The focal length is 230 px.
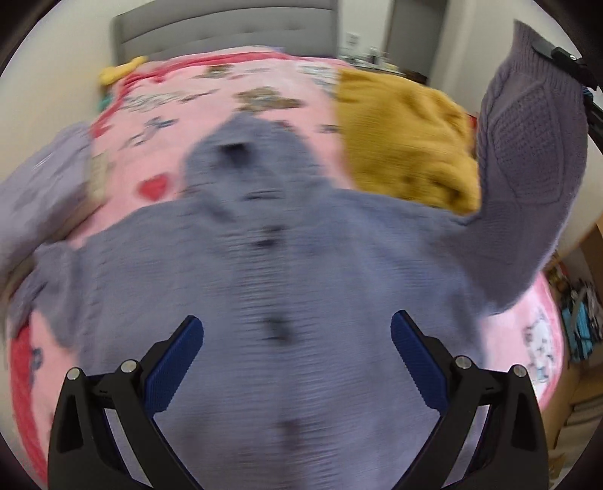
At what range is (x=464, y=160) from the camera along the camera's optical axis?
355 millimetres

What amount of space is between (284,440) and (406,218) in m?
0.328

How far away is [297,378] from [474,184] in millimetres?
460

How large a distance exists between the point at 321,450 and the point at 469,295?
281 millimetres

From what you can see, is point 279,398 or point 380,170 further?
point 380,170

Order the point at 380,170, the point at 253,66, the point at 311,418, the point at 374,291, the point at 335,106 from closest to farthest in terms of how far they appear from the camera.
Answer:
the point at 311,418
the point at 374,291
the point at 380,170
the point at 335,106
the point at 253,66

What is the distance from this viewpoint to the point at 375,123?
0.356 m

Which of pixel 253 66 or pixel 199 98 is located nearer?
pixel 199 98

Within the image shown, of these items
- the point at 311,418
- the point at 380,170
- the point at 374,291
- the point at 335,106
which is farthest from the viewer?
the point at 335,106

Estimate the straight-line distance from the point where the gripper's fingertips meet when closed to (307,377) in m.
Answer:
0.117

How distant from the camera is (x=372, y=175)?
0.377 metres

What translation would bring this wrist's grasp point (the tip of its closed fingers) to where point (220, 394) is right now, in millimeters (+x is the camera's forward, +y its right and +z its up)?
(59, -78, -105)

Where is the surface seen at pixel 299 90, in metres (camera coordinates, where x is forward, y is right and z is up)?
(0.629, 0.001, 0.546)

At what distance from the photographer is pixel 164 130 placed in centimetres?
45.2

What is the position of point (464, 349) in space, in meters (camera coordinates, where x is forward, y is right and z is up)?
(0.231, 0.221, -0.128)

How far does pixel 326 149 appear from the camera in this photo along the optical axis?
17.87 inches

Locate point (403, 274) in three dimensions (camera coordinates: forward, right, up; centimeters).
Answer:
(27.4, 13.4, -2.6)

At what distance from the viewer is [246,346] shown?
0.706 feet

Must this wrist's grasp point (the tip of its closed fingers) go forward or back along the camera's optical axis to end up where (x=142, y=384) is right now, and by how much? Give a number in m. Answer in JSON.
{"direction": "back", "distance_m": 0.073}

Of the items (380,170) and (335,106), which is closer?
(380,170)

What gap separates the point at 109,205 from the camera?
32.3 centimetres

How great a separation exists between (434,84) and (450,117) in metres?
2.599

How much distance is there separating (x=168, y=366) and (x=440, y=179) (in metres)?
0.439

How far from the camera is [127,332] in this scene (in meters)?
0.197

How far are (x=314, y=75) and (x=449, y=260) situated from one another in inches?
35.00

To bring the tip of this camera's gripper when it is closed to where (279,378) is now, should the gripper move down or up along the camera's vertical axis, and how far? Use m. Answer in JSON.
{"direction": "down", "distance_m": 0.088}

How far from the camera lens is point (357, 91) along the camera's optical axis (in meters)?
0.485
